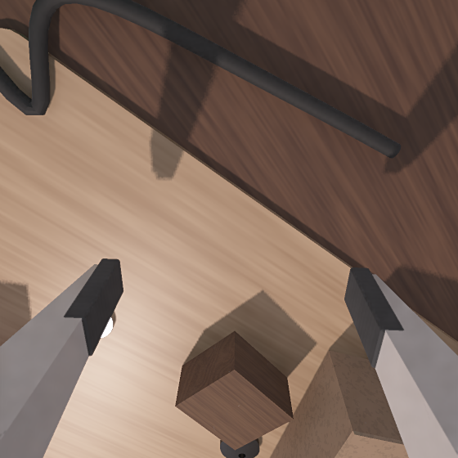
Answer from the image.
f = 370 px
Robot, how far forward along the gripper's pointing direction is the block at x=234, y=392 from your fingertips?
0.6 cm

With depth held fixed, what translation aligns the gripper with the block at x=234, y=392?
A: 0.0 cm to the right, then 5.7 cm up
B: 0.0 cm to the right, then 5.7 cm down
B

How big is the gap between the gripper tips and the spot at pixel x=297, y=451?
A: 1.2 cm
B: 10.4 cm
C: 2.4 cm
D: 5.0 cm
B

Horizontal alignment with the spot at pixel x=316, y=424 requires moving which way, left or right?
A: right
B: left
A

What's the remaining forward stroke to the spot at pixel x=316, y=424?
0.8 cm

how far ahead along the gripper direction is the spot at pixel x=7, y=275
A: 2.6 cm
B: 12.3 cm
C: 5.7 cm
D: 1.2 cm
A

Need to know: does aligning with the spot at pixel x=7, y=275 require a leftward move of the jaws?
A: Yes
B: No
A

